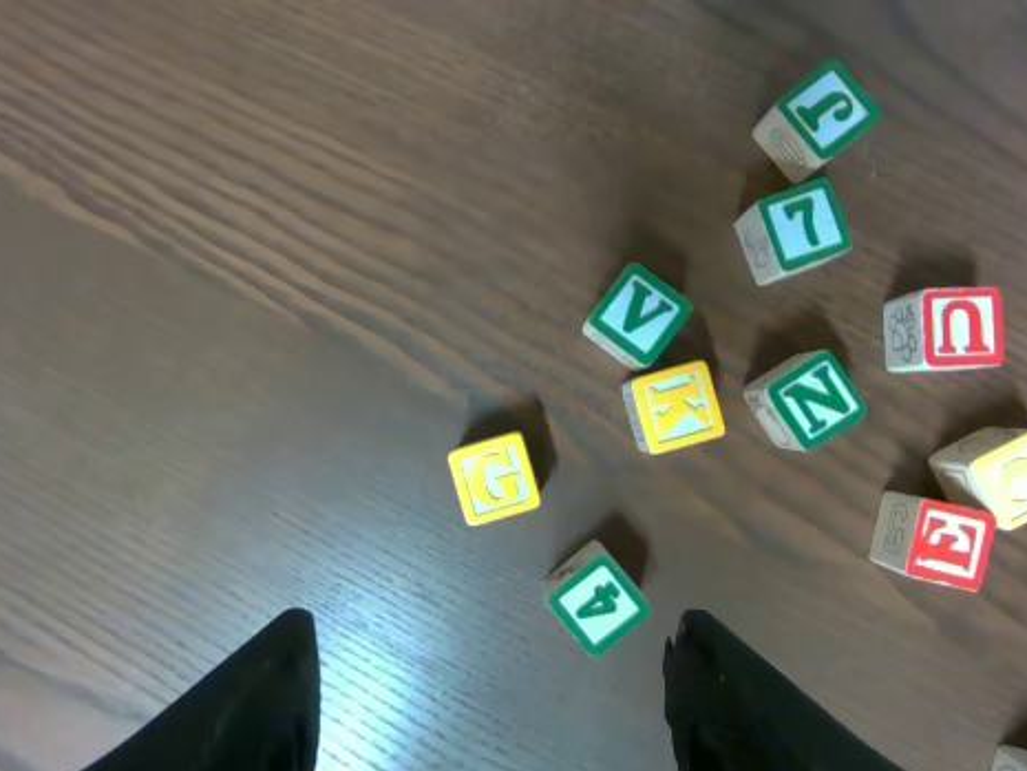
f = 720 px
<question>If the yellow-topped cube at x=670, y=396 were moved halfway toward the yellow block at x=493, y=476, would it then be right of the yellow block at x=493, y=476 in the camera's view?</question>
<answer>yes</answer>
<question>If I push the yellow-topped cube at x=670, y=396 from its right side, will it move toward the centre or away from the centre of the photo?</question>
<answer>toward the centre</answer>
